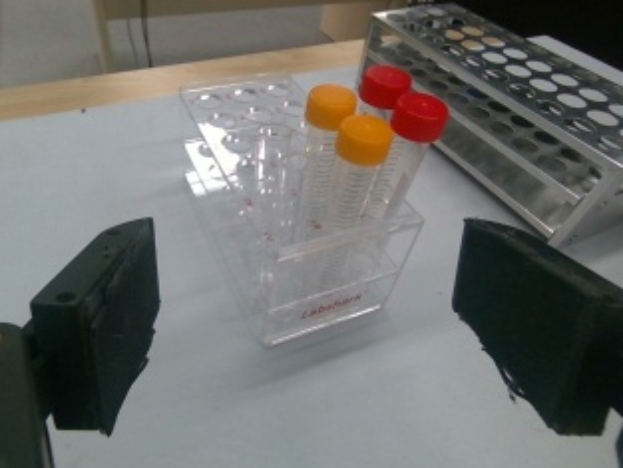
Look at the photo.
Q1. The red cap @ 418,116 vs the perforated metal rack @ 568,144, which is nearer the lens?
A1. the red cap

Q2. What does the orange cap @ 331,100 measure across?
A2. 2 centimeters

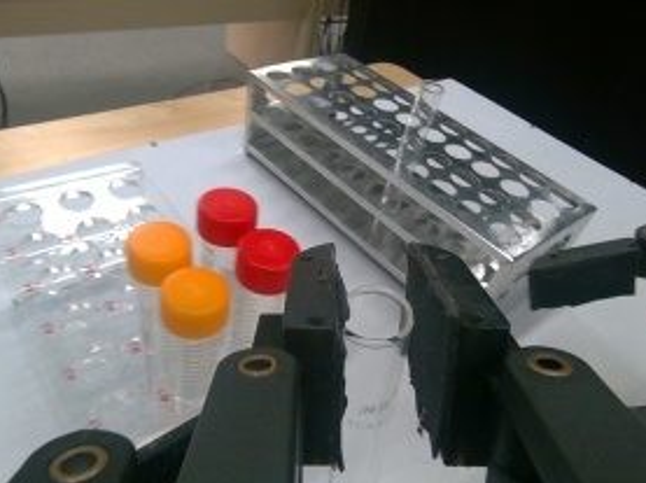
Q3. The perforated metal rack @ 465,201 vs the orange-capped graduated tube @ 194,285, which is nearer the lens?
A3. the orange-capped graduated tube

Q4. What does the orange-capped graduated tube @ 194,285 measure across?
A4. 2 centimeters

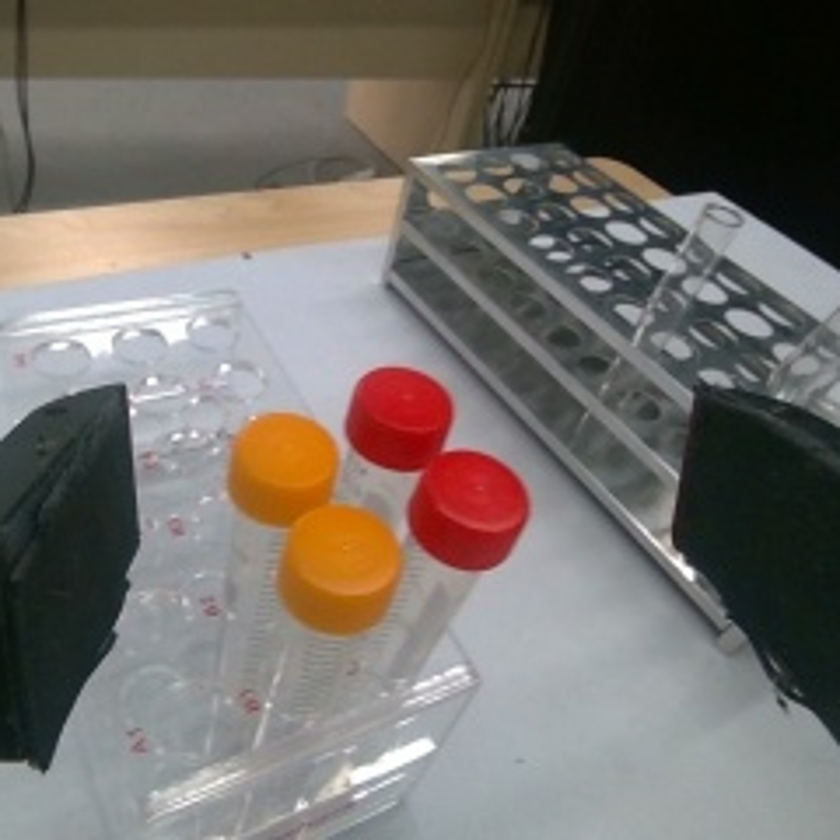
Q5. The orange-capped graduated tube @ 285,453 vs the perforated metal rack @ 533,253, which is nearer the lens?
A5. the orange-capped graduated tube

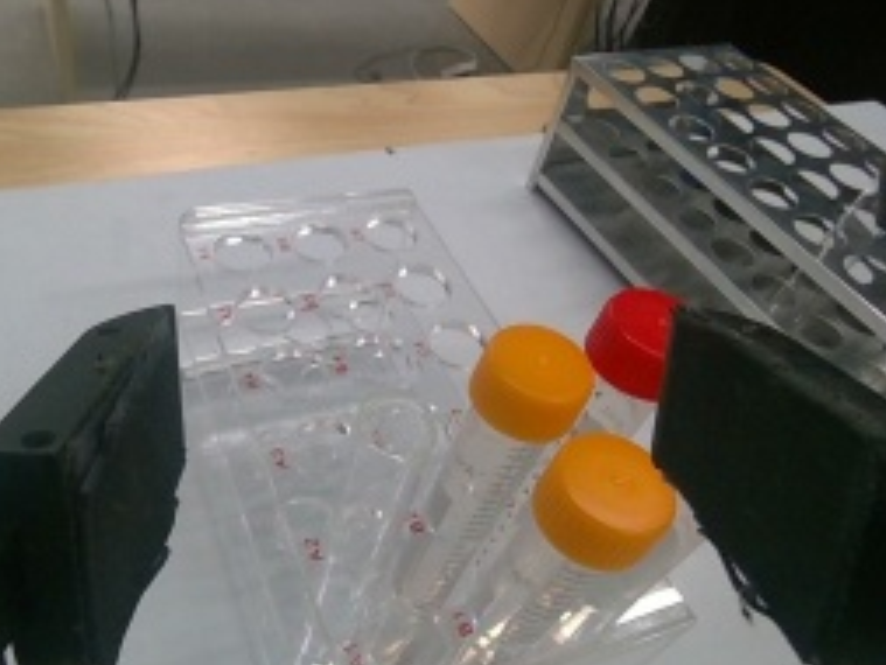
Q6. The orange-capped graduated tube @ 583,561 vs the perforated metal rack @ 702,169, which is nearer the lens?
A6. the orange-capped graduated tube

